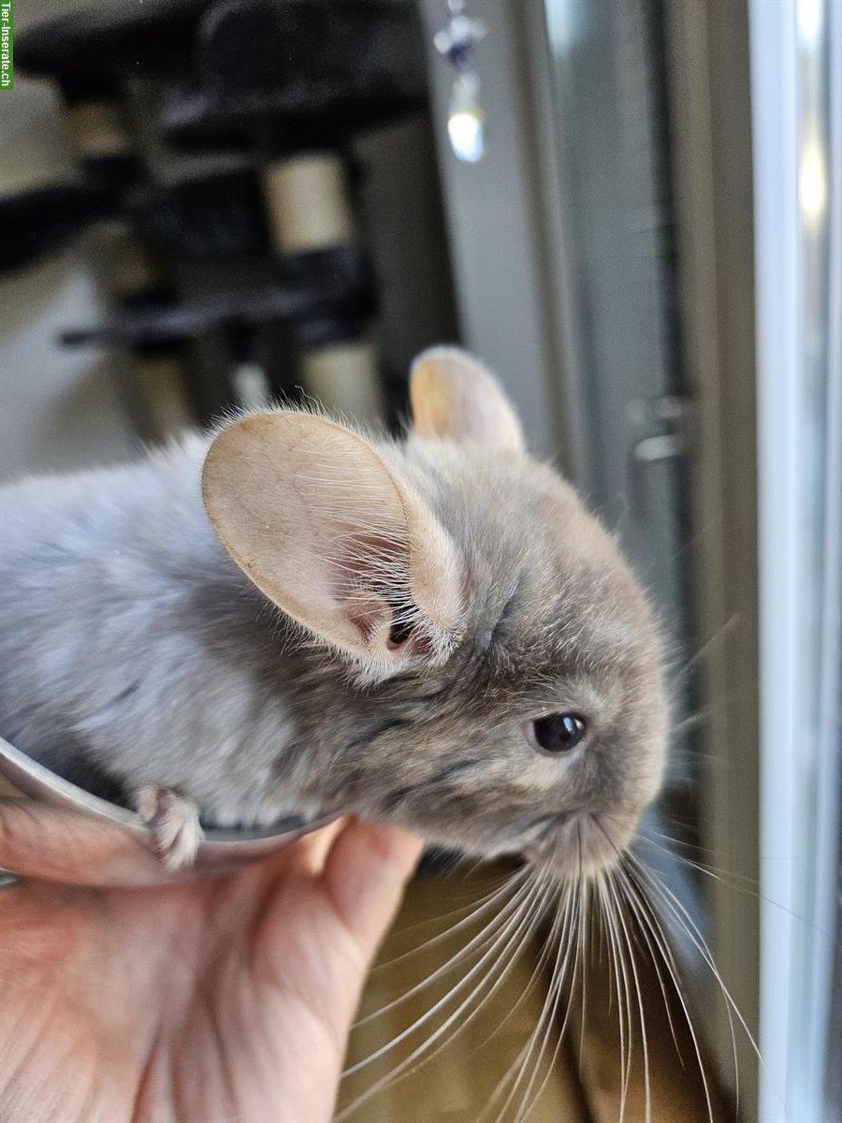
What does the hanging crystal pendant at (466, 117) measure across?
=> 1.7 cm
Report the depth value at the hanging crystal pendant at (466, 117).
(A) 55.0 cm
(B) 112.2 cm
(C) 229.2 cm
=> A
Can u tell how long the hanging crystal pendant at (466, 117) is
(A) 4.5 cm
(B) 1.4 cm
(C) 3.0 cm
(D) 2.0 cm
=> A
